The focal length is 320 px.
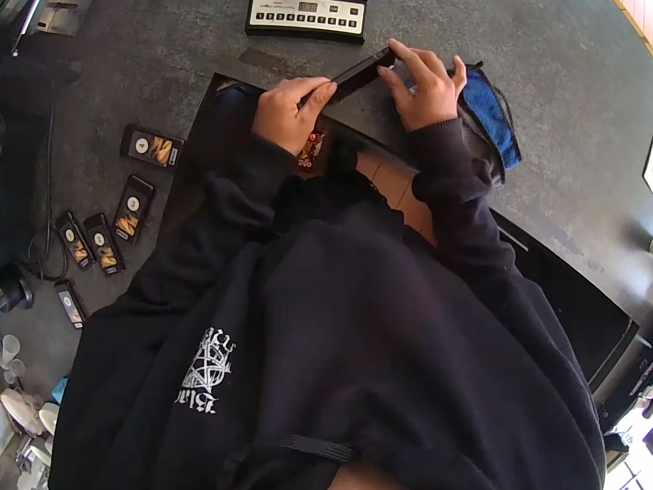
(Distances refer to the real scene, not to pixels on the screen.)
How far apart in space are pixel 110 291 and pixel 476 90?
0.635m

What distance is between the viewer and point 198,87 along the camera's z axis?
0.347 metres

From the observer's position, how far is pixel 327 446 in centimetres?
12.5

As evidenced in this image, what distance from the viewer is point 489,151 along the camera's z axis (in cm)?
37.0

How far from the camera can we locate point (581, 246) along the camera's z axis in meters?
0.448

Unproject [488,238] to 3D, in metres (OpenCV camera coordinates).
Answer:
(0.179, -0.007, 0.319)

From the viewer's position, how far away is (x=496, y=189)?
16.26 inches

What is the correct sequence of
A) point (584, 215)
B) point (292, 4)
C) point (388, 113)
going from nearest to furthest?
point (292, 4), point (388, 113), point (584, 215)

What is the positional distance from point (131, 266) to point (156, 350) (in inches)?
10.74

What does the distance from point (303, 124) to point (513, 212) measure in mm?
342

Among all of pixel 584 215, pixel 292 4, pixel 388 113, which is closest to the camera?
pixel 292 4

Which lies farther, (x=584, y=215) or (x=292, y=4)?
(x=584, y=215)

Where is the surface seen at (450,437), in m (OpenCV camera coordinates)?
(0.072, 0.111, 0.147)

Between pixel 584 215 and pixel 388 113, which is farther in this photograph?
pixel 584 215

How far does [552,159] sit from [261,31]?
465 millimetres

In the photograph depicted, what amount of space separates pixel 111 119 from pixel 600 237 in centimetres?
86.2

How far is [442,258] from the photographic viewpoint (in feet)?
1.101

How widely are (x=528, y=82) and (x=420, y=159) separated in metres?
0.246

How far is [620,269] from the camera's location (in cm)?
47.5

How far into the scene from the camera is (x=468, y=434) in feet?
0.487

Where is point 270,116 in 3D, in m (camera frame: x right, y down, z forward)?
(-0.057, -0.131, 0.302)

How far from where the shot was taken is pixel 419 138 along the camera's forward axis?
0.322m
